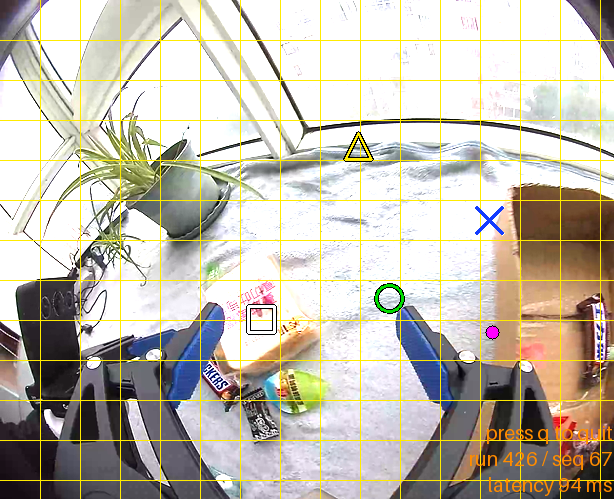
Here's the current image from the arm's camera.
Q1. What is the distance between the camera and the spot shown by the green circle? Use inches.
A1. 7.2

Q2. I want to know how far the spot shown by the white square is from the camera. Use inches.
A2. 7.1

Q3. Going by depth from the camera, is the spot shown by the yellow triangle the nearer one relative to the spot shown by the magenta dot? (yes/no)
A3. no

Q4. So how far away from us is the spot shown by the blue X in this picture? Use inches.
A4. 7.1

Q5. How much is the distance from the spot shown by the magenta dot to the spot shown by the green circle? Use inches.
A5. 3.7

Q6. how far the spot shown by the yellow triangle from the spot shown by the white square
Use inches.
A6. 10.0

